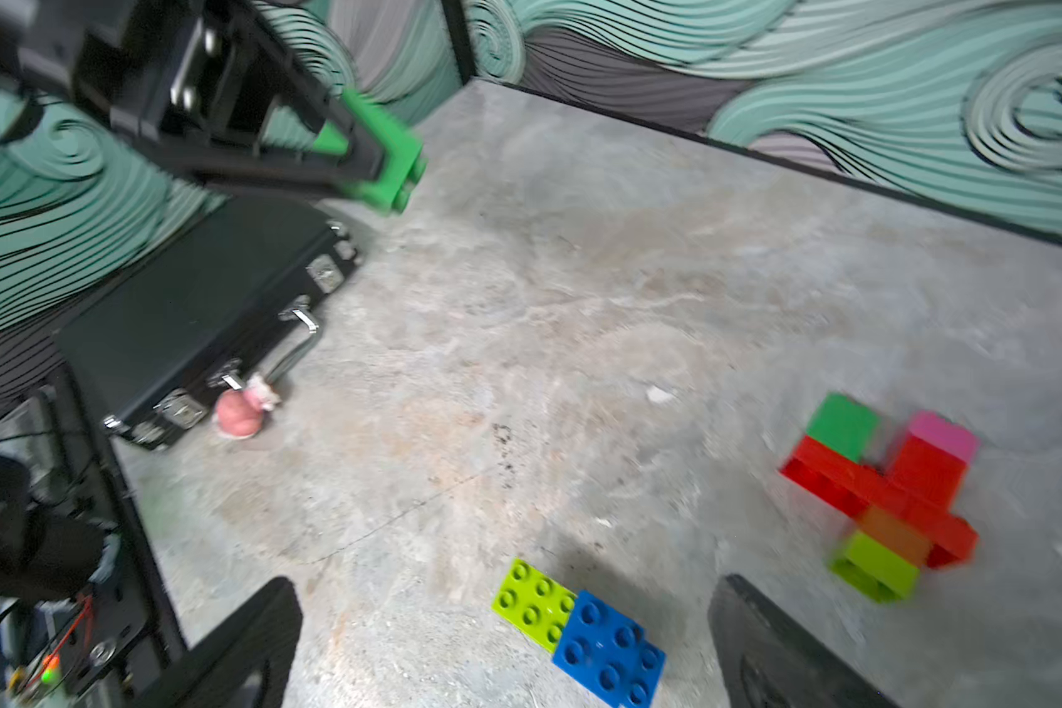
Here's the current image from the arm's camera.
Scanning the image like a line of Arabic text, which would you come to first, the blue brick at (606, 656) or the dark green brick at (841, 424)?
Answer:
The dark green brick.
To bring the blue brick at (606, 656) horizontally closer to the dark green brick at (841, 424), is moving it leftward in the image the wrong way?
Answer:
Yes.
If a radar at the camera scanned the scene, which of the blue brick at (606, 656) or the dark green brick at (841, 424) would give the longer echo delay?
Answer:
The dark green brick.
